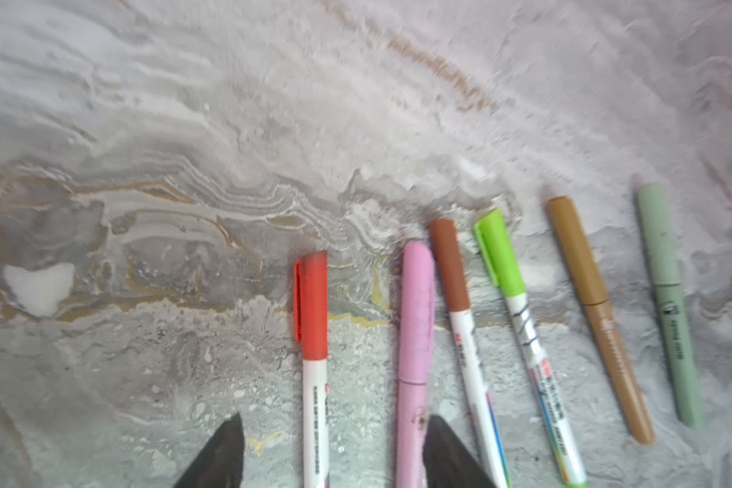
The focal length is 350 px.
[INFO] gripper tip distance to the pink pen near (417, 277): 3 inches.
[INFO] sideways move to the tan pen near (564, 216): 5 inches to the right.
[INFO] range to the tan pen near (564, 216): 8 inches.
